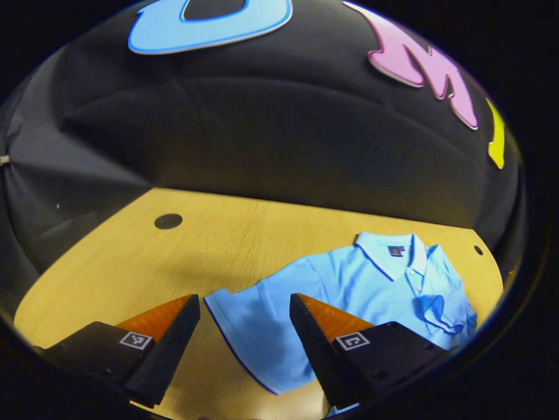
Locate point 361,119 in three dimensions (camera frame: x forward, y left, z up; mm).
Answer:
(238, -133, 155)

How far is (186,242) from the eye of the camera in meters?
0.250

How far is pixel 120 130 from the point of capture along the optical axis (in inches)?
8.97

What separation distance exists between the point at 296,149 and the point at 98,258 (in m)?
0.373

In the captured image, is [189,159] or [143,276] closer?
[143,276]

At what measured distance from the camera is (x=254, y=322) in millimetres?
157

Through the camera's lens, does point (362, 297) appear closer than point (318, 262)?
Yes

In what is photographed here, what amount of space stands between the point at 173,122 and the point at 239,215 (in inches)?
8.82

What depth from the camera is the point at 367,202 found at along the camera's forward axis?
1.196 feet

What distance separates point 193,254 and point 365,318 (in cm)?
24.7

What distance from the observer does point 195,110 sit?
231 mm

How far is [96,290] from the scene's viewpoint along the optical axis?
0.125 meters

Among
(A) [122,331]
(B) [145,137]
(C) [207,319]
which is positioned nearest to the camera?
(A) [122,331]

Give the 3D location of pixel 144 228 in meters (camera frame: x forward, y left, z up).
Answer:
(0.255, 0.227, -0.035)

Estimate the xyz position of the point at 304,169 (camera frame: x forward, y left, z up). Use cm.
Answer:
(31.8, -4.5, 8.0)

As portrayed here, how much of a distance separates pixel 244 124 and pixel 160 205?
244 millimetres

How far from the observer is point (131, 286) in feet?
0.508

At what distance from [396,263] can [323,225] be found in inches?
6.28

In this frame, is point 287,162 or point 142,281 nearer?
point 142,281

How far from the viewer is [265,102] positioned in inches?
8.98

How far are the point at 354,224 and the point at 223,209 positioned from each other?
26.3 centimetres

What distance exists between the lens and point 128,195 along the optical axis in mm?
336

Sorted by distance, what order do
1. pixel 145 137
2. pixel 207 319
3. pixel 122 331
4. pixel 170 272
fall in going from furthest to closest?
1. pixel 145 137
2. pixel 170 272
3. pixel 207 319
4. pixel 122 331
